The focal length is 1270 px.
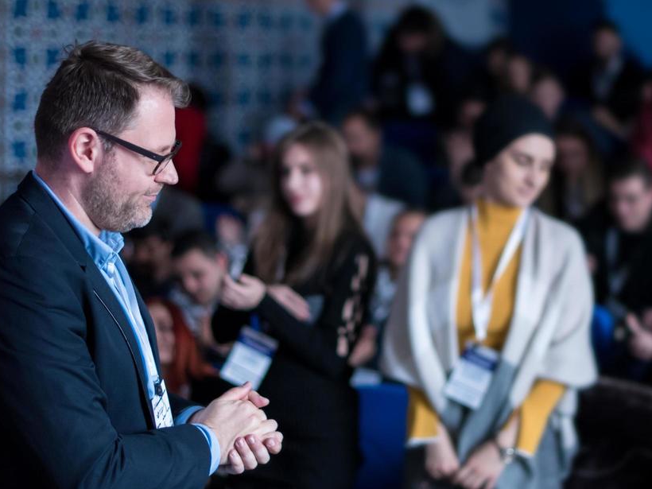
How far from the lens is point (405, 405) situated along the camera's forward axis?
401 cm

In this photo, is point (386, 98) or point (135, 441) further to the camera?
point (386, 98)

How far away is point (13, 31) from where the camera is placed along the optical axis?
568 centimetres

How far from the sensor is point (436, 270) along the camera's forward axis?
10.9ft

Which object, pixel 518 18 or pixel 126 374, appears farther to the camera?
pixel 518 18

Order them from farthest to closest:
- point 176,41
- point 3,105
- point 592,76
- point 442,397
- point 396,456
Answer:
point 592,76, point 176,41, point 3,105, point 396,456, point 442,397

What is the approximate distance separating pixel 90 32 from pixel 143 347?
4.38m

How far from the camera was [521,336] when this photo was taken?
3204 millimetres

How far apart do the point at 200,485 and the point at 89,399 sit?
0.24 metres

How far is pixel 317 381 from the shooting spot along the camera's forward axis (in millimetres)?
3423

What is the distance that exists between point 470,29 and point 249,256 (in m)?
5.84

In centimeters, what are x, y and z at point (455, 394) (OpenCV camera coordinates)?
(33, 38, 324)

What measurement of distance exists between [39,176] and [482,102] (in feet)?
18.3

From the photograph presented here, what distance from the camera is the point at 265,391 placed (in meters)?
3.41

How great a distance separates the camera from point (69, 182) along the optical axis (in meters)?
1.94

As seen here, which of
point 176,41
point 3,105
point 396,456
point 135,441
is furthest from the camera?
point 176,41

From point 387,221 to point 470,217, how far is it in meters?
2.51

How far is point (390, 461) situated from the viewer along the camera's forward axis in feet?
13.2

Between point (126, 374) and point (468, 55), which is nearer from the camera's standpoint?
point (126, 374)

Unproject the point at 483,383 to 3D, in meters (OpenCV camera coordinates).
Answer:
(0.40, 0.35, 3.23)

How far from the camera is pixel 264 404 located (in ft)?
7.00

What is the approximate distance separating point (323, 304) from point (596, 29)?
5.34m

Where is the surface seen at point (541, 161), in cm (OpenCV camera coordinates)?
(55, -21, 321)
